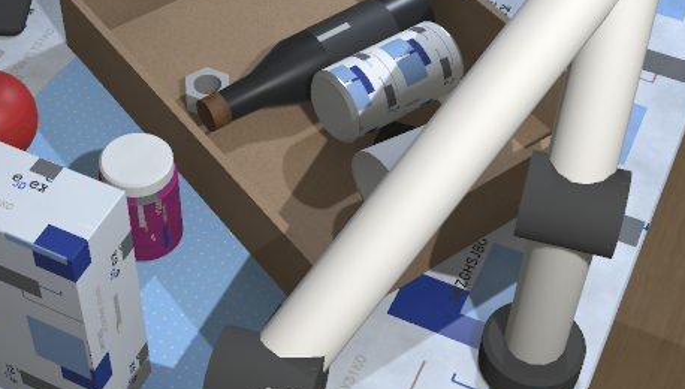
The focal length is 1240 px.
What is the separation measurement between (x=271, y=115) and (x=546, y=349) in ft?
1.135

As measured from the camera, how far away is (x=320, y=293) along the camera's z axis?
72.0 cm

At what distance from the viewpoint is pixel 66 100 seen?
1.108 metres

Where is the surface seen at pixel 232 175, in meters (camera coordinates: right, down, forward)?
(-0.085, -0.014, 0.959)

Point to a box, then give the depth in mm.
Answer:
(5, 264), 772 mm

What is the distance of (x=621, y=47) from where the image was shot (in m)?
0.755

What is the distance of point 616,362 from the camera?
1.970 m

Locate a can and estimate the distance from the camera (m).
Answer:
[386,81], 1.034 m

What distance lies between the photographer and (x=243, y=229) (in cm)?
99.2

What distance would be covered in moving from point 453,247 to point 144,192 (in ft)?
0.831

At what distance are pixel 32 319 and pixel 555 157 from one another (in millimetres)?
354

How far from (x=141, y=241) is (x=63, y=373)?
0.152m

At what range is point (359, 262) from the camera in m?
0.719

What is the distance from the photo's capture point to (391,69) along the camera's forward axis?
40.87 inches

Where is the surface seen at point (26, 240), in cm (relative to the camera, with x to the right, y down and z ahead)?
(-19.0, 2.8, 74.0)

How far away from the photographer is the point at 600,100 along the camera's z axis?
764 mm
